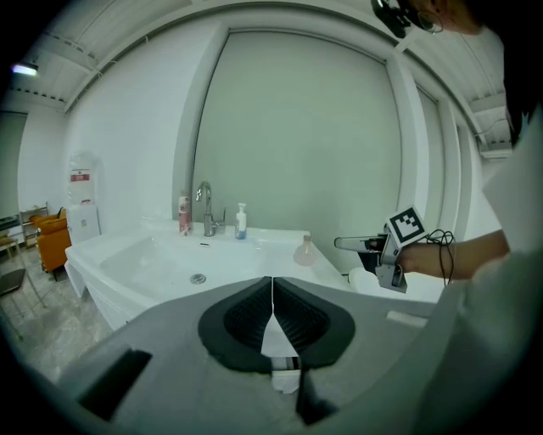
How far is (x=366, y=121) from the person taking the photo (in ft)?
2.32

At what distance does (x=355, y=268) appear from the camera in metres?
0.62

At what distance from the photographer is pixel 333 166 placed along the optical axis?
0.75 m

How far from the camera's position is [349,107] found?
686mm

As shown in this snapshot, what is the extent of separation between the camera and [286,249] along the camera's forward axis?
1.884ft

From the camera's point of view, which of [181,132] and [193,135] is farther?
[193,135]

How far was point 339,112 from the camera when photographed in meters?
0.69

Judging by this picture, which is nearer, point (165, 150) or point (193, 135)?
point (165, 150)

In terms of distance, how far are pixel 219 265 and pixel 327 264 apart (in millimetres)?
455

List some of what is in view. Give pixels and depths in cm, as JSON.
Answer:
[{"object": "bottle", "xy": [305, 251], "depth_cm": 44.6}]

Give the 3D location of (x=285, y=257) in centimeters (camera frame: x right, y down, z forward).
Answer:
(5.4, 16.8, 50.3)

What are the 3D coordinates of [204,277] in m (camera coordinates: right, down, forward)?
(-0.283, 0.257, 0.474)

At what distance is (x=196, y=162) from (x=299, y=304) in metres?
0.90

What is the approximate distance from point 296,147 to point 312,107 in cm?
33.1

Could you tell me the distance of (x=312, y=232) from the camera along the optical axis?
0.81 meters

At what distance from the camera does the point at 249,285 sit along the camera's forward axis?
0.09 m

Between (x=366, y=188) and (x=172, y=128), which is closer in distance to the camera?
(x=172, y=128)

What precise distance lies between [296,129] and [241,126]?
34.5 centimetres
